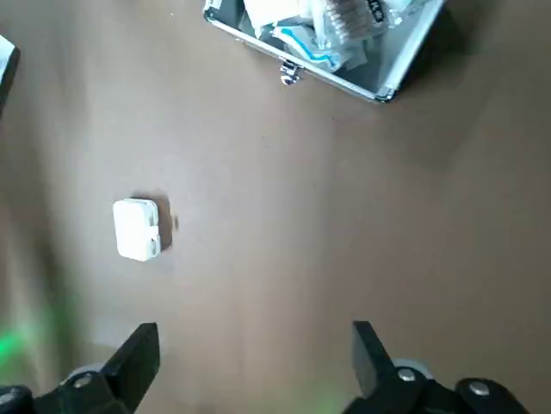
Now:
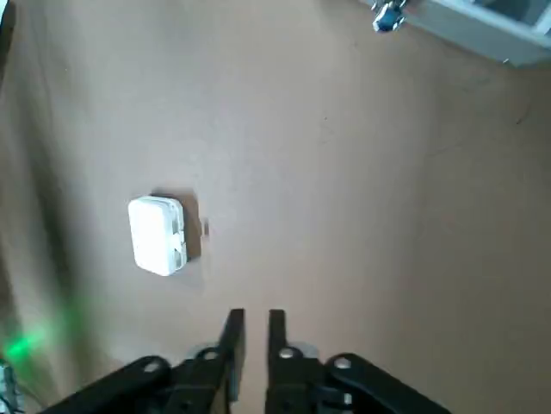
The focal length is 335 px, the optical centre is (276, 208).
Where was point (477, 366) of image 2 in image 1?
[377, 315]
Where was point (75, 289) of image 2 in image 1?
[62, 281]
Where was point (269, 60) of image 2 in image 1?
[221, 97]
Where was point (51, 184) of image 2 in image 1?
[44, 191]
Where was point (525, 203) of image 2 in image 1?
[395, 194]
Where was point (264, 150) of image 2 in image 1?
[219, 161]
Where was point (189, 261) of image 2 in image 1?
[163, 250]
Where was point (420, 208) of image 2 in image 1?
[329, 200]
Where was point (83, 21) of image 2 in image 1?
[78, 64]
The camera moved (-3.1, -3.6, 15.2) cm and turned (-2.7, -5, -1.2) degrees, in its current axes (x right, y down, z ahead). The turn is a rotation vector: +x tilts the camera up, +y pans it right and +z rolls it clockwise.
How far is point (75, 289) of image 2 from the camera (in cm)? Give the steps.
In image 1: (62, 281)
Lens distortion: small
Without the rotation = (62, 281) rotated by (2.7, 5, 1.2) degrees = (101, 258)
Disparity in y = 258 - 289 = -31 px
Pixels from centre = 258 - 208 = 50 px
Depth = (focal length × move down - pixels from centre × move ahead) / disparity = (335 × (-3.6) - 50 × 15.2) / (-31) = (-1206 - 760) / (-31) = -1966 / (-31) = 63.4 cm
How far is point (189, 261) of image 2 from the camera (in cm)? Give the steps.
In image 1: (163, 250)
Lens distortion: small
Without the rotation = (163, 250) rotated by (2.7, 5, 1.2) degrees = (194, 231)
Disparity in y = 231 - 261 = -30 px
Pixels from centre = 231 - 208 = 23 px
Depth = (focal length × move down - pixels from centre × move ahead) / disparity = (335 × (-3.6) - 23 × 15.2) / (-30) = (-1206 - 349.6) / (-30) = -1555.6 / (-30) = 51.9 cm
